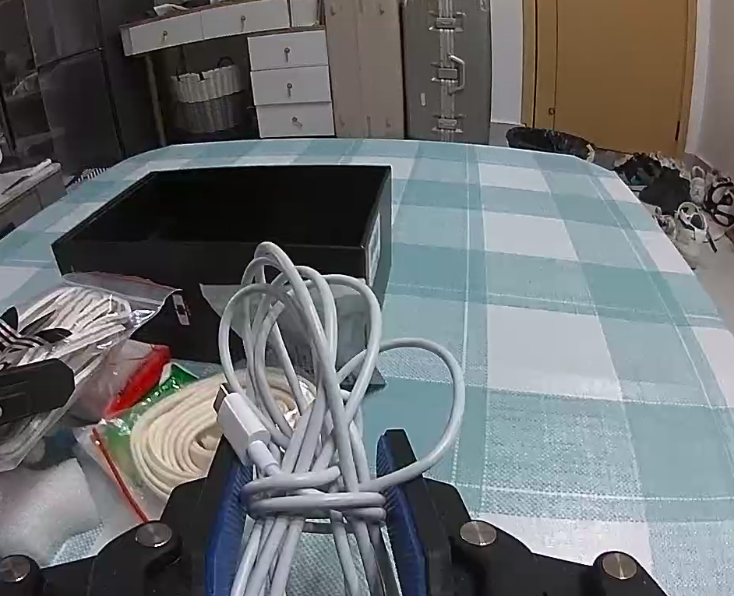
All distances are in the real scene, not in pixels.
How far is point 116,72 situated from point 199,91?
491mm

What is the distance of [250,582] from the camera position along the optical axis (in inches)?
3.32

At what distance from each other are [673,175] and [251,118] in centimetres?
186.4

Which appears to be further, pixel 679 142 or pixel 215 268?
pixel 679 142

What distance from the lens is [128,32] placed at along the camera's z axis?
1.79m

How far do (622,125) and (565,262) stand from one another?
2291 mm

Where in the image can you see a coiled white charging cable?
[313,411]

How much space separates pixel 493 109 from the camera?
2.23 metres

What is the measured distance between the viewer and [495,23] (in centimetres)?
197.6

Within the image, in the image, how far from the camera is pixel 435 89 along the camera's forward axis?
177.2cm

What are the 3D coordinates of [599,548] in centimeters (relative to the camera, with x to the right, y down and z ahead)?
(9.6, 9.7, 15.6)

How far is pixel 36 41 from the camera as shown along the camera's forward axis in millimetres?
1812

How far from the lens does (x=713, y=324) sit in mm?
276

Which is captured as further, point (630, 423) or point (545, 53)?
point (545, 53)

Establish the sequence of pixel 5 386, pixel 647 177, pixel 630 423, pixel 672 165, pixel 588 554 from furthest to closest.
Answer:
pixel 672 165, pixel 647 177, pixel 630 423, pixel 588 554, pixel 5 386

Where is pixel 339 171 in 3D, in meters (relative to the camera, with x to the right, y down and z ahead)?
(-0.017, -0.082, 0.303)

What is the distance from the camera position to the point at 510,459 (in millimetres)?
198

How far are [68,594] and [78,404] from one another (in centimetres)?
15.7
